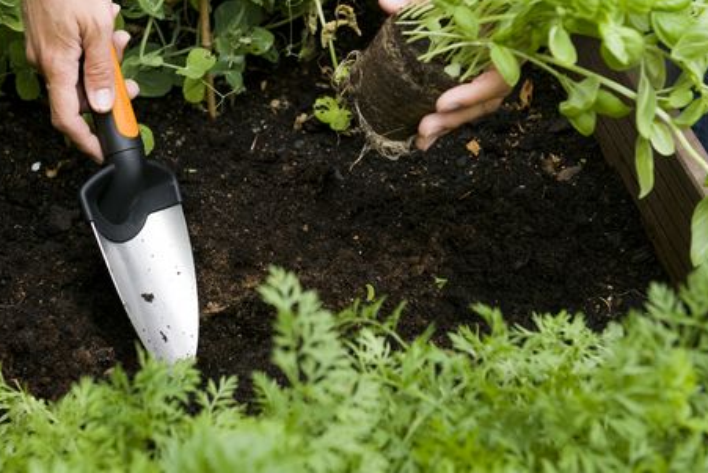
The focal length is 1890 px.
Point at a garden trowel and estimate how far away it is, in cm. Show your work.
Pixel: (142, 233)
Opposite edges: (113, 51), (176, 359)
Size in pixels = √((176 - 113)² + (359 - 51)²) = 314 px
Physical size ≈ 25.8 cm
Depth = focal length × physical size / size in pixels = 1890 × 25.8 / 314 = 155.3 cm
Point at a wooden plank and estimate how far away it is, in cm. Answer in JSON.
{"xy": [680, 209], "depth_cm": 154.3}
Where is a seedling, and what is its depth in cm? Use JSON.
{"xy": [598, 5], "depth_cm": 128.4}
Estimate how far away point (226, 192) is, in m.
1.75
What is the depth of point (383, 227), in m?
1.70
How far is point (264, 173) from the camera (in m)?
1.77
